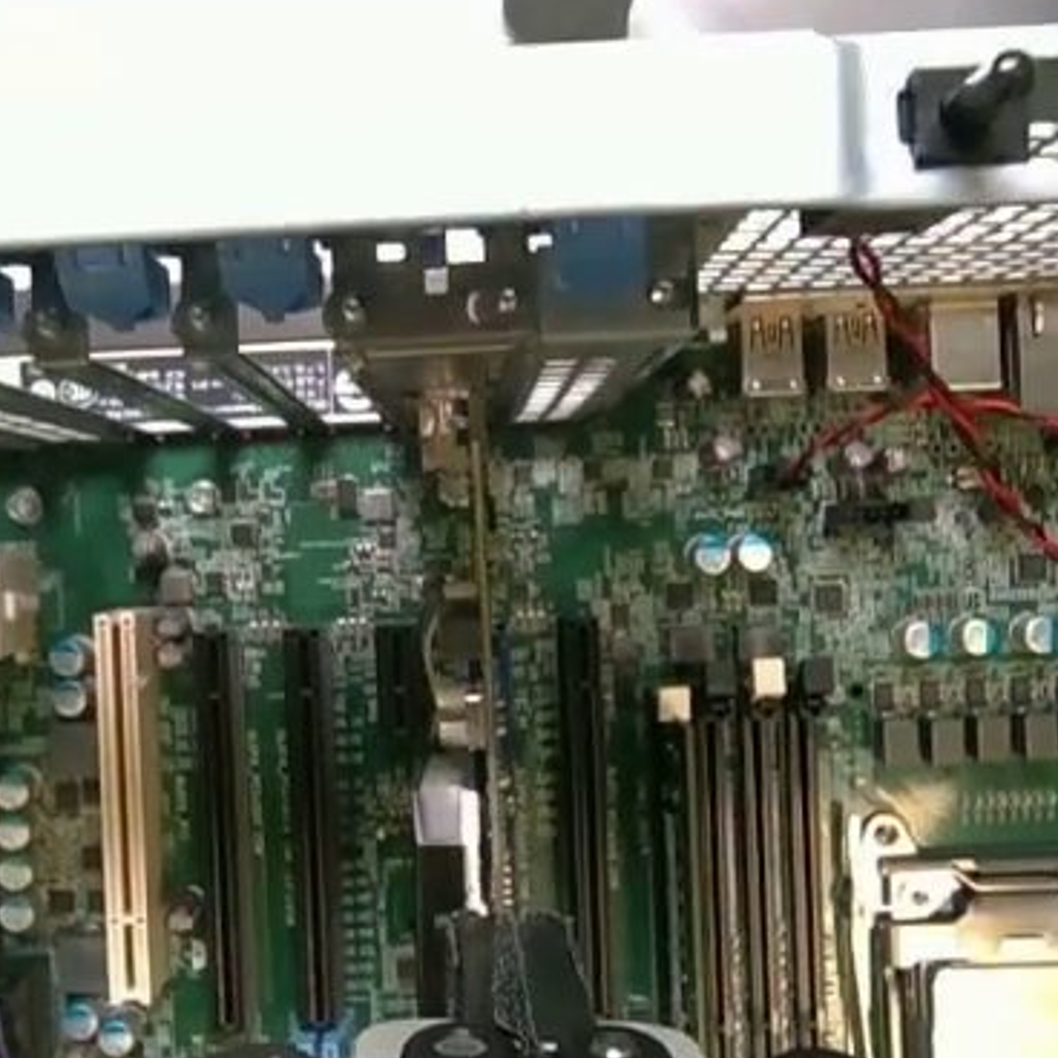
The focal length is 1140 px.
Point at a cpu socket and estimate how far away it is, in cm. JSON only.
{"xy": [1030, 973], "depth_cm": 24.7}
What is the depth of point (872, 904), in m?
0.253
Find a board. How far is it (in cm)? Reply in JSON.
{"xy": [797, 570], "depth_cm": 25.6}
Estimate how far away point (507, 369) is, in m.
0.170
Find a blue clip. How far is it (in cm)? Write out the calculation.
Pixel: (107, 283)
Edges: (61, 287), (168, 287)
Size in pixels = 168 − 61 = 107 px
Real size ≈ 1.3 cm
Distance = focal length × real size / size in pixels = 1140 × 1.3 / 107 = 13.9 cm
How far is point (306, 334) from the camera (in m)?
0.157
